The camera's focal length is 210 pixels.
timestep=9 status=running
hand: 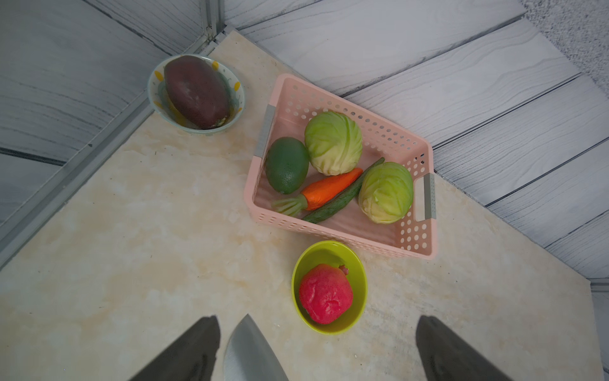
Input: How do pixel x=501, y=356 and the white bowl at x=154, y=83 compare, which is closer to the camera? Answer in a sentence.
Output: It looks like the white bowl at x=154, y=83 is nearer.
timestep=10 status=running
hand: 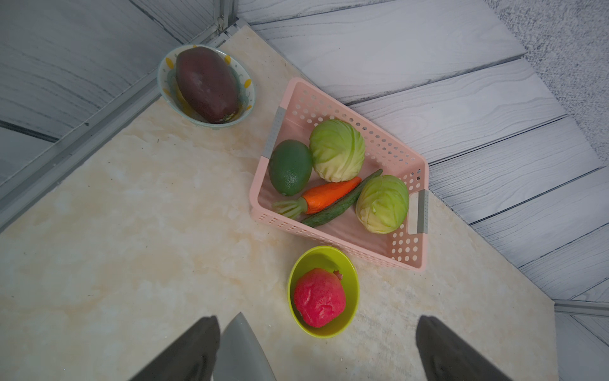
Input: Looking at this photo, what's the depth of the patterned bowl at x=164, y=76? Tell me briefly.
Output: Somewhere near 10.7 inches.
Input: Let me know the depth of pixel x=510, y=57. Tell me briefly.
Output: Close to 12.4 inches.
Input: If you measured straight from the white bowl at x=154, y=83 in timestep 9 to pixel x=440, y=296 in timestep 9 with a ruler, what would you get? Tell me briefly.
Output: approx 21.9 inches
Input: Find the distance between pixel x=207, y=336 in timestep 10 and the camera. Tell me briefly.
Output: 3.3 inches or so.
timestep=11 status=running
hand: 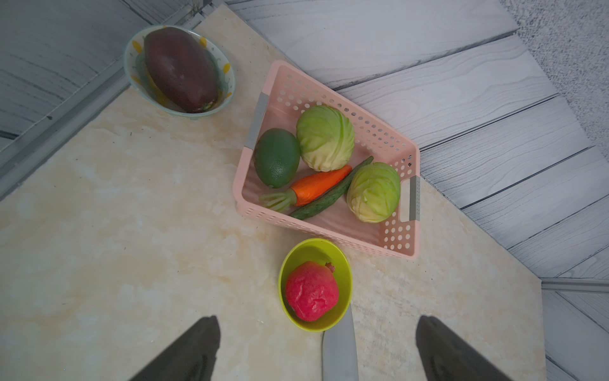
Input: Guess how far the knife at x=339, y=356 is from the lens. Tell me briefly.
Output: Estimated at 12.7 inches.
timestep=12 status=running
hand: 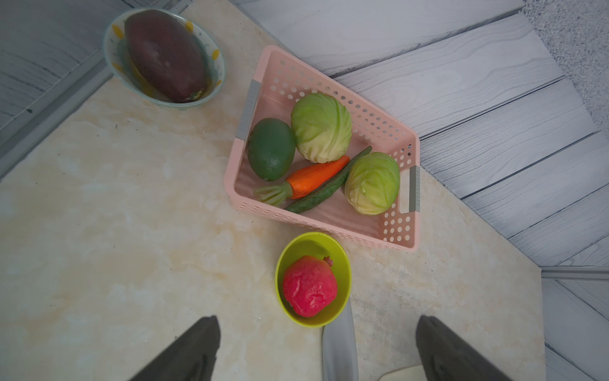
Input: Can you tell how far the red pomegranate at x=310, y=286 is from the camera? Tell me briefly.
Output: Around 9.8 inches.
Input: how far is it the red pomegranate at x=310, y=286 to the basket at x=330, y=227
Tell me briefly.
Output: About 2.8 inches, straight-line.
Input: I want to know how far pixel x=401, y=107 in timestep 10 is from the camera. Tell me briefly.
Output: Around 16.7 inches.
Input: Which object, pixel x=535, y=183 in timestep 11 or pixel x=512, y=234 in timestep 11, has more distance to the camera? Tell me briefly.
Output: Probably pixel x=512, y=234 in timestep 11.
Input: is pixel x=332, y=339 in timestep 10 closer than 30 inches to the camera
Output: Yes.
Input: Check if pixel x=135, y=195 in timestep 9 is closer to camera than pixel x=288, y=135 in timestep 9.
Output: Yes.
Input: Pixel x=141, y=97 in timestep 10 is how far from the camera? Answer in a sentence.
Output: Its depth is about 12.3 inches.
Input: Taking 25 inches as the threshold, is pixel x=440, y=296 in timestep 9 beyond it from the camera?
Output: No.
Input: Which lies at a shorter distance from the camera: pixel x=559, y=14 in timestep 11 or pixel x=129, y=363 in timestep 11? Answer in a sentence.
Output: The closer one is pixel x=129, y=363 in timestep 11.
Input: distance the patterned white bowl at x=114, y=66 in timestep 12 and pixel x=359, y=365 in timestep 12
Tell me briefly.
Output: 18.8 inches
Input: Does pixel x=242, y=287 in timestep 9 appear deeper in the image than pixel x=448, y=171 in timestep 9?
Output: No.
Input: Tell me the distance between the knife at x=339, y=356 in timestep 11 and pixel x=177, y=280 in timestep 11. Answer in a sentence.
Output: I get 9.9 inches.
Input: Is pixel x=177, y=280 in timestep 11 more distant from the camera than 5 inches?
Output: Yes.
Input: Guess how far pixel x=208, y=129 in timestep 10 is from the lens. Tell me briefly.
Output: Somewhere near 12.8 inches.
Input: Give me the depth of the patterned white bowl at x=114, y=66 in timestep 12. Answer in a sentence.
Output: That's 8.7 inches.
